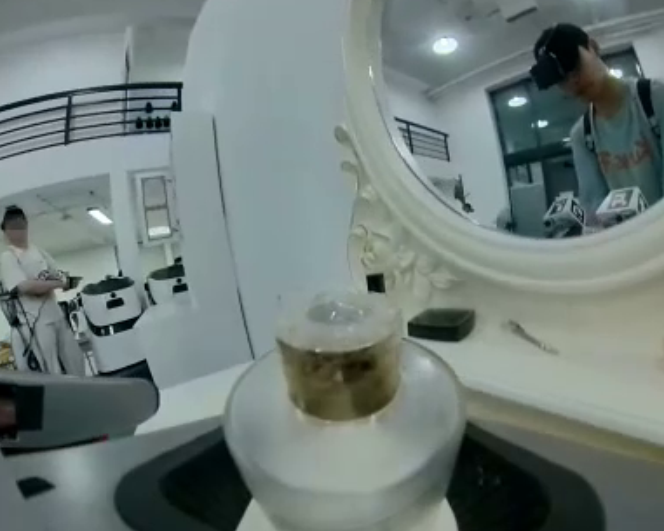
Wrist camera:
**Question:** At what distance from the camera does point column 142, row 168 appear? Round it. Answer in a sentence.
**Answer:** The camera sees point column 142, row 168 at a depth of 264cm.

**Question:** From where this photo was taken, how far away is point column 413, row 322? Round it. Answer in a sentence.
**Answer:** Measured from the camera, point column 413, row 322 is 28cm away.

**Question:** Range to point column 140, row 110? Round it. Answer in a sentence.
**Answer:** The distance from the camera to point column 140, row 110 is 281cm.

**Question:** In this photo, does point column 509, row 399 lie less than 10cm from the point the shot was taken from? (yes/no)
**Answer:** No

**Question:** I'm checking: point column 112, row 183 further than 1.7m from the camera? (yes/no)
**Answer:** Yes

